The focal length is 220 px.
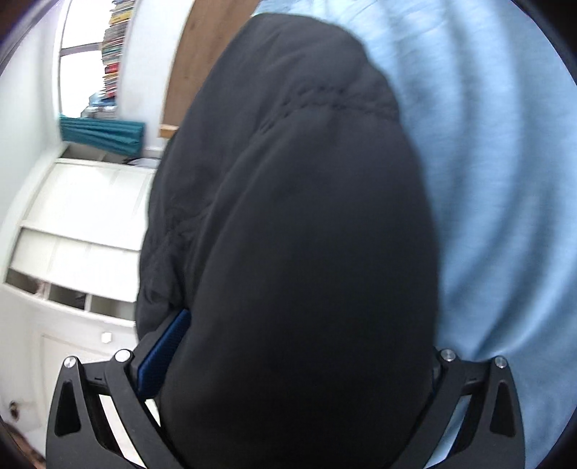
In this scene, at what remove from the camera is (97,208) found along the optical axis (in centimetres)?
114.7

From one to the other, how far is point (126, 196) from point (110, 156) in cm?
62.6

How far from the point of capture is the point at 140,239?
123.2 centimetres

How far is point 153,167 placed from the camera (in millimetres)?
1576

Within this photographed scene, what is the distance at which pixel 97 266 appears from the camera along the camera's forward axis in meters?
1.027

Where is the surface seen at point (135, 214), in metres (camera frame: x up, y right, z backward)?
(0.195, -1.047, -1.284)

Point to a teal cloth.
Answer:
(105,133)

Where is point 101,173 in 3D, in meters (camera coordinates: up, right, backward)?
(0.562, -1.487, -1.265)

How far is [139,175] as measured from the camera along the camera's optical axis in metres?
1.429

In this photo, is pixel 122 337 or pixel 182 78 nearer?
pixel 182 78

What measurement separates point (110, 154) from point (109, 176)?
1.147 ft

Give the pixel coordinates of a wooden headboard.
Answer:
[194, 54]

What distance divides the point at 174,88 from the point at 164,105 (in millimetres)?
170

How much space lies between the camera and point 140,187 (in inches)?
54.81

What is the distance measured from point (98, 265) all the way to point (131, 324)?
45.9 centimetres

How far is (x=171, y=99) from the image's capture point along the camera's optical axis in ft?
3.867

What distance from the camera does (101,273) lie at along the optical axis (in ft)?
3.355

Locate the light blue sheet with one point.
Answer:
[505, 180]
